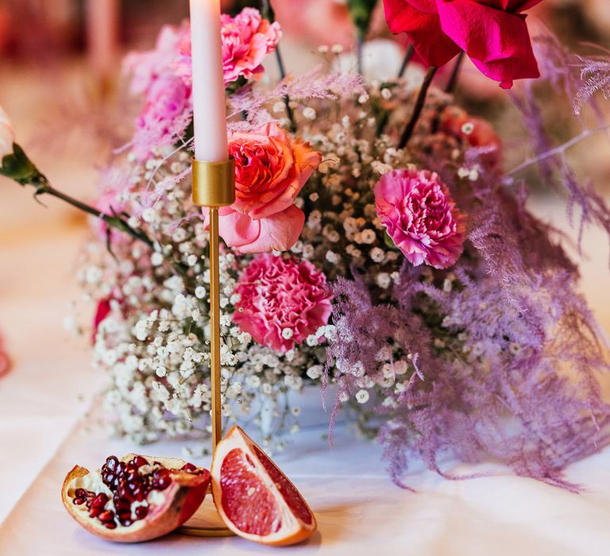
**Question:** Checking: how far is the magenta carnation at [237, 46] from the gold candlestick holder at [214, 196], in m? Leave out the unit.
**Answer:** 0.126

**Question:** If I'm looking through this camera, how far away is the gold candlestick holder, in m? Leave out the unit.
**Answer:** 0.608

**Question:** Is the camera more than 1 m away from the candlestick stem at [214, 329]? (yes/no)
**Answer:** No

**Question:** Give an estimate of the distance between pixel [125, 326] and pixel [105, 339]. Answer in m. Leave out the unit.
**Answer:** 0.017

**Question:** Which has the lower depth value, the grapefruit wedge or pixel [519, 96]?
**Answer:** grapefruit wedge

